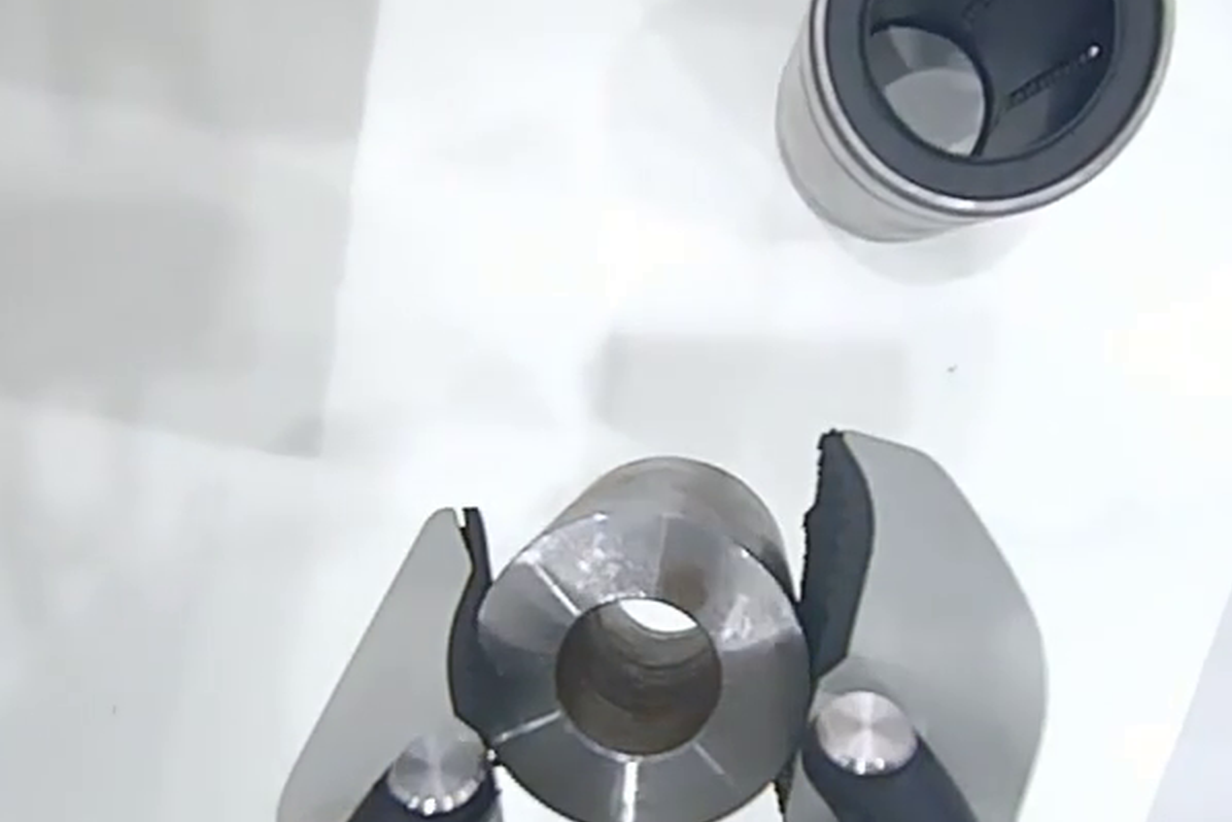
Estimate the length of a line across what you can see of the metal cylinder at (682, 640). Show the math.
Physical size: about 3.4 cm
Opposite edges: (480, 683), (796, 617)
Size in pixels = sqrt((796 - 480)^2 + (683 - 617)^2) = 323 px
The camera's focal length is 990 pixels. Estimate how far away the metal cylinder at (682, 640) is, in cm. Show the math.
Depth = focal length * physical size / size in pixels = 990 * 3.4 / 323 = 10.4 cm
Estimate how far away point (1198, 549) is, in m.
0.21
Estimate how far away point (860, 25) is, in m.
0.14
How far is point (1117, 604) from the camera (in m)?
0.22
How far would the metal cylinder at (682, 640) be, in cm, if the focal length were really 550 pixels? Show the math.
Depth = focal length * physical size / size in pixels = 550 * 3.4 / 323 = 5.8 cm
